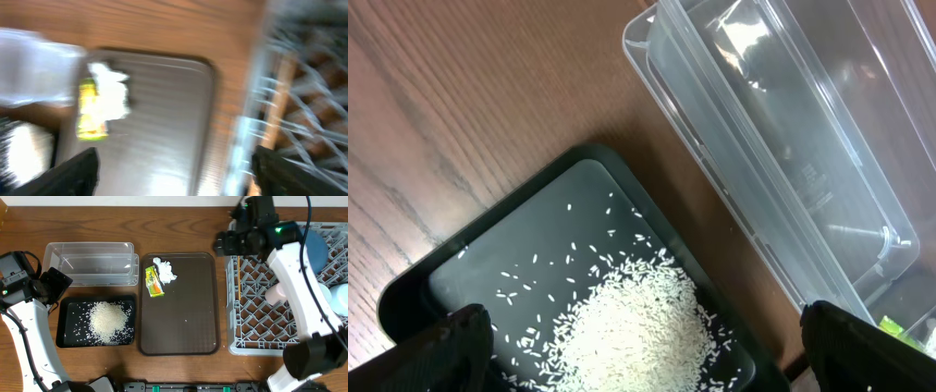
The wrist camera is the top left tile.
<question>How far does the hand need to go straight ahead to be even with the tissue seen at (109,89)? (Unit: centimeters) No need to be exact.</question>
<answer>Around 25 cm forward.</answer>
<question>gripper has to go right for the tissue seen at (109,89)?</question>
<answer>No</answer>
